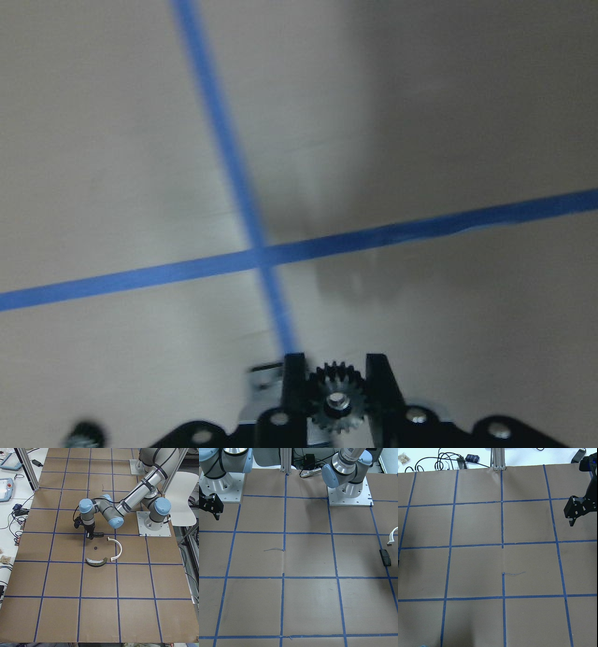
### What's the z-distance of the bearing gear at x=337, y=401 from the camera?
about 14.7cm

### Estimate the distance that separates the point at x=189, y=207 and the bearing gear at x=337, y=401.
about 11.0cm

### The point at x=165, y=213 — depth?
about 20.5cm

### how far away is the point at x=344, y=360 from the camera in this shot
about 21.8cm

### whats closer to the camera the point at x=347, y=24 or the point at x=494, y=388
the point at x=347, y=24

### The point at x=131, y=49 — depth?
about 18.9cm

